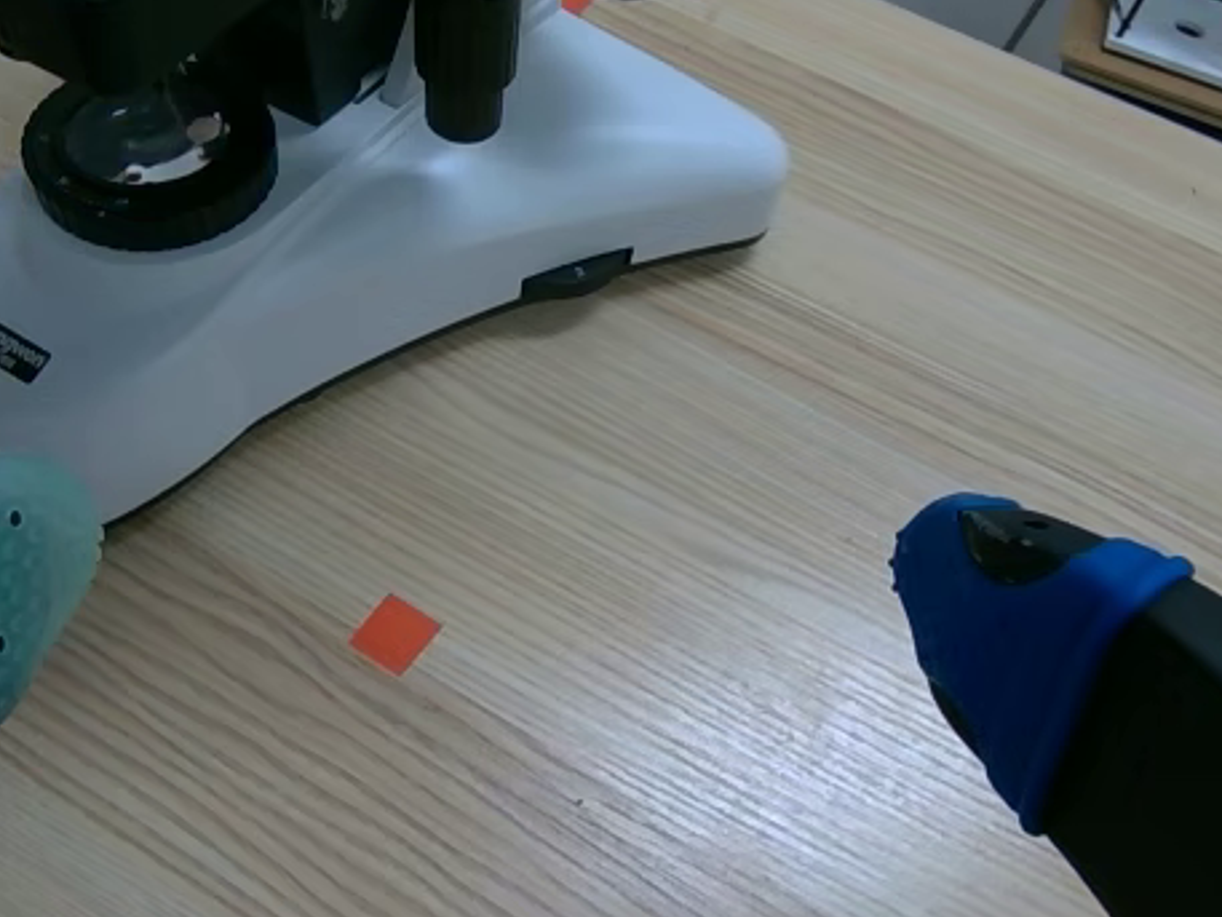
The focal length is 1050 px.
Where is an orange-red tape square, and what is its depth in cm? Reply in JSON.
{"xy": [399, 634], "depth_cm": 30.3}
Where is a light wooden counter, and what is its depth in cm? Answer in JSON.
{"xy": [771, 806], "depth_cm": 28.9}
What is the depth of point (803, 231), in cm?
40.7
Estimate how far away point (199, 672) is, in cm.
29.0
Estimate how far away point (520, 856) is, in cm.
27.4
